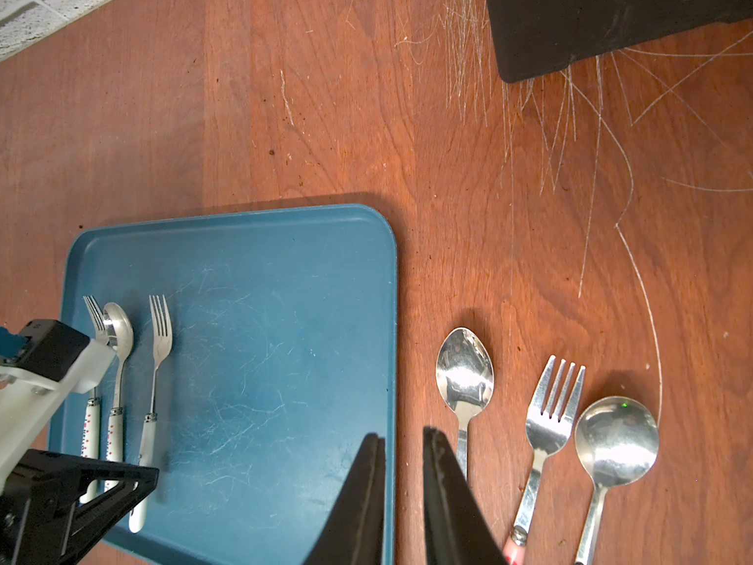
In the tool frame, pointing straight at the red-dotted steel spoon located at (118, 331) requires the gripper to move down.
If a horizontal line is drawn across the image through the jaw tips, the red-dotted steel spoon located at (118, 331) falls above it.
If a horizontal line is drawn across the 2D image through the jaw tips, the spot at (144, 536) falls below it.
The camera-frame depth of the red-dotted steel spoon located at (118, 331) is 0.307 metres.
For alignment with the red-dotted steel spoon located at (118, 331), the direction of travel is left.
